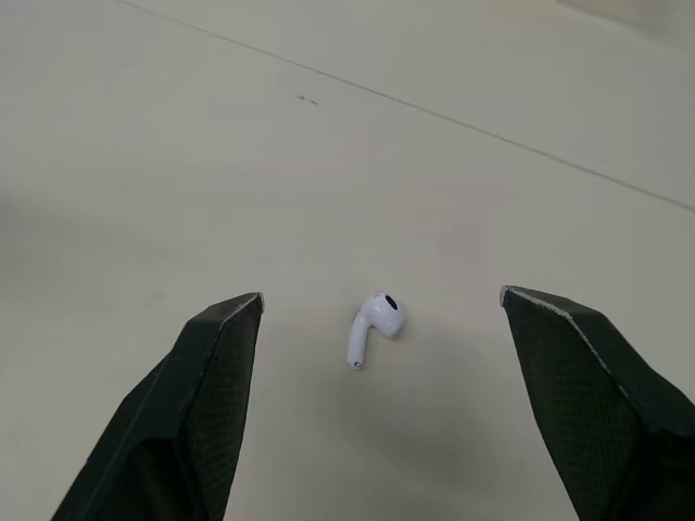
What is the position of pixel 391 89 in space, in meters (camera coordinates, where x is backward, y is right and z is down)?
(-0.235, 0.023, -0.096)

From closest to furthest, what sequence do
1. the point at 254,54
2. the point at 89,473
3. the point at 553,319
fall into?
1. the point at 89,473
2. the point at 553,319
3. the point at 254,54

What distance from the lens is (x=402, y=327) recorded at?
5.91 inches

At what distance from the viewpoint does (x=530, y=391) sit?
0.088m

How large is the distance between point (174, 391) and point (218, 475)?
0.018m

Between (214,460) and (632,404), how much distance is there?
0.063 metres

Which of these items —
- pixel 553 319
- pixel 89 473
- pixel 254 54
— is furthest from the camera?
pixel 254 54

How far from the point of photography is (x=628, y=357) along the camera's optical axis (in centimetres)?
6.5

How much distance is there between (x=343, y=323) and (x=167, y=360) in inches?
3.46

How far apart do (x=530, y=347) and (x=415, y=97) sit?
18.3 cm

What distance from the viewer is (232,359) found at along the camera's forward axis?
3.06 inches

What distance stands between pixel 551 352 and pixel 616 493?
24mm

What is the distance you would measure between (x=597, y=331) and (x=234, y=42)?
9.41 inches

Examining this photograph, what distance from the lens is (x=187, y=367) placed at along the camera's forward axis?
66mm

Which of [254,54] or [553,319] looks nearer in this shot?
[553,319]

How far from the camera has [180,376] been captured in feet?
0.211

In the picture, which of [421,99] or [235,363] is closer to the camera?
[235,363]

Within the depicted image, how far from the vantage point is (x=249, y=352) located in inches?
3.56

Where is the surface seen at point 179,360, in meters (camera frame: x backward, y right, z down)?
(-0.067, -0.027, 0.016)

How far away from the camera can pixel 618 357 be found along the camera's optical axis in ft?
0.213

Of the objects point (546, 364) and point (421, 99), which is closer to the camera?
point (546, 364)

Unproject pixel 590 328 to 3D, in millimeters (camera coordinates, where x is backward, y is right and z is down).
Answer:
(-71, 40, 11)

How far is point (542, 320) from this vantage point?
83 mm
